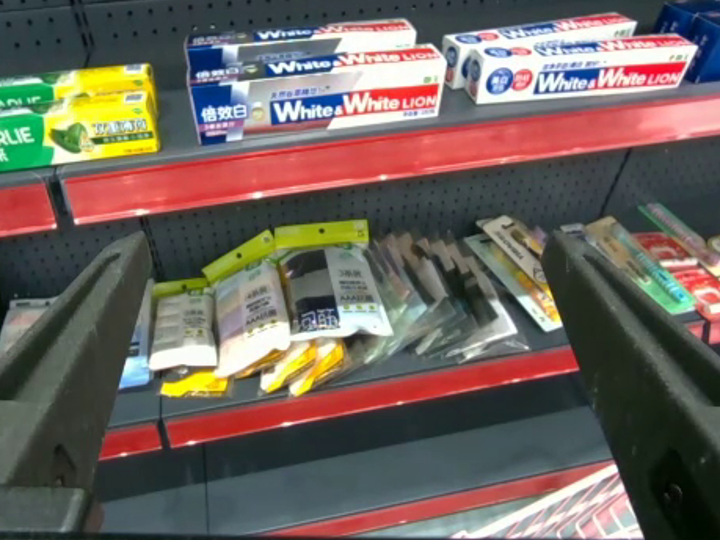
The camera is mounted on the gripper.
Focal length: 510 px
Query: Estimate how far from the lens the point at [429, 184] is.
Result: approximately 93.6 centimeters
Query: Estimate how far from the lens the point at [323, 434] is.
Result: approximately 111.5 centimeters
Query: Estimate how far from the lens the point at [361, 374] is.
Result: approximately 77.7 centimeters
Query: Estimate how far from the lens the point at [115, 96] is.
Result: approximately 42.9 centimeters
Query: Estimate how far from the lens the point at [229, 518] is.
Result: approximately 99.2 centimeters
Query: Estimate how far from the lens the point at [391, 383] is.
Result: approximately 77.4 centimeters
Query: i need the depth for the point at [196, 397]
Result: approximately 74.8 centimeters
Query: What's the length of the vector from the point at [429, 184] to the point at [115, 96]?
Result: approximately 60.5 centimeters
